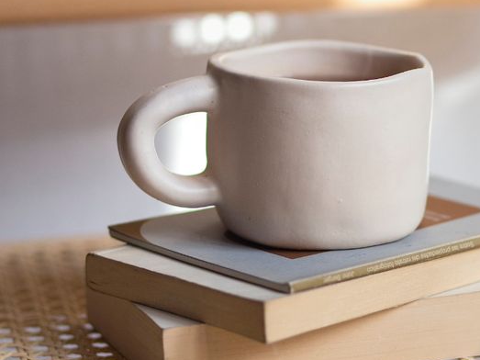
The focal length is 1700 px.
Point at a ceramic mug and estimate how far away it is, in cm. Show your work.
Pixel: (296, 141)
Edge pixels: (117, 141), (428, 144)
Size in the image = sqrt((428 - 117)**2 + (144 - 141)**2) = 311 px
Actual size ~ 12.2 cm
Depth = focal length * actual size / size in the image = 1700 * 12.2 / 311 = 66.7 cm
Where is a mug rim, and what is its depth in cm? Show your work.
Pixel: (315, 44)
Edge pixels: (209, 62), (429, 62)
Size in the image = 429 - 209 = 220 px
Actual size ~ 9.0 cm
Depth = focal length * actual size / size in the image = 1700 * 9.0 / 220 = 69.5 cm
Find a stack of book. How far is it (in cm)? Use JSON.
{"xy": [333, 292], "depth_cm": 63.7}
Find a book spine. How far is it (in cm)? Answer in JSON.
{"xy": [429, 253], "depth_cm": 66.6}
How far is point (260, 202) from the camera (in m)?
0.667
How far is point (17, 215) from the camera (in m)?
1.011
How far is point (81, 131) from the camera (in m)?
1.003
